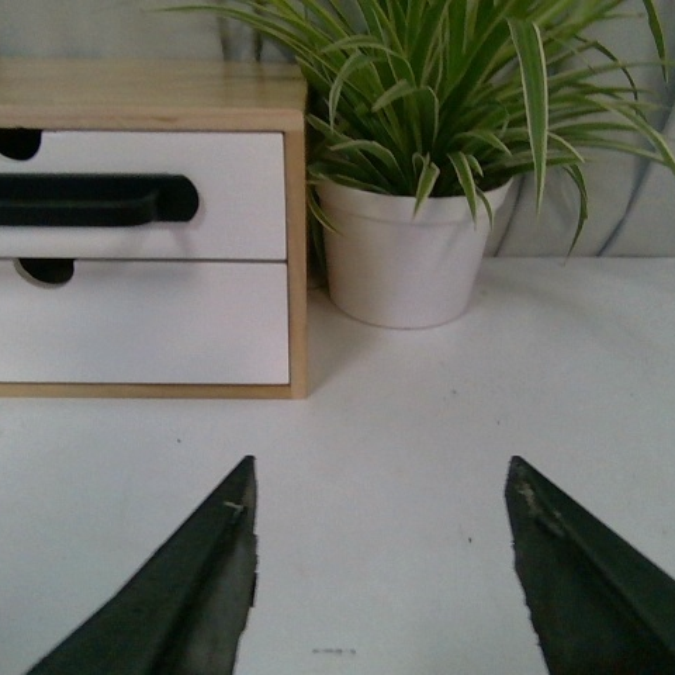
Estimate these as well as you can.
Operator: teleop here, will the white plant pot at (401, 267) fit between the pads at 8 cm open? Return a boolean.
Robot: False
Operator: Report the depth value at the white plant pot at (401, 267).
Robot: 47.9 cm
